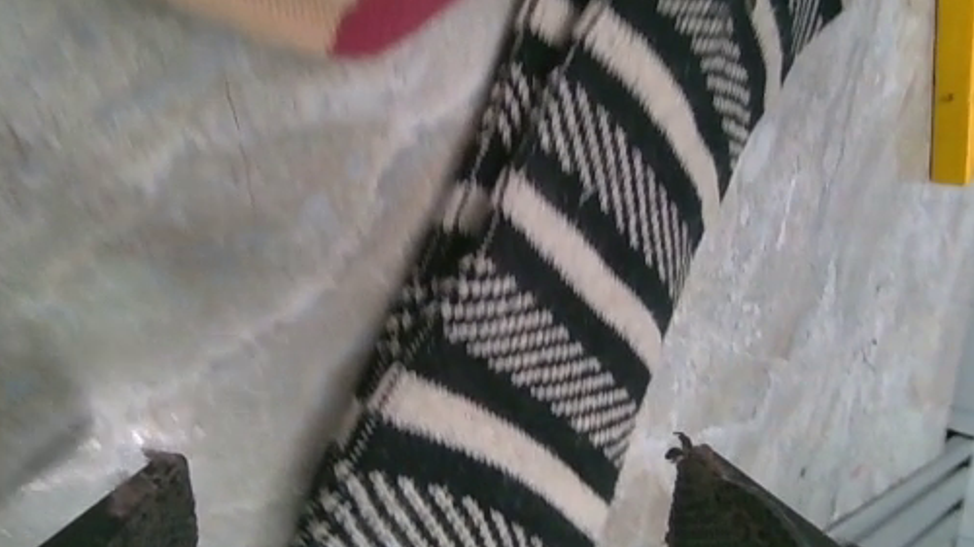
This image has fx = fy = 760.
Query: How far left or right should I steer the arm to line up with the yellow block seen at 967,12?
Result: Right by 8.8 inches.
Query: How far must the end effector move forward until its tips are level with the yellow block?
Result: Around 9.9 inches.
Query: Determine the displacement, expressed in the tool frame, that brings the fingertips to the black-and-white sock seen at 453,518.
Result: Right by 0.2 inches, down by 1.7 inches and forward by 1.4 inches.
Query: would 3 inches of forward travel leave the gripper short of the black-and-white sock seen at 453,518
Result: No.
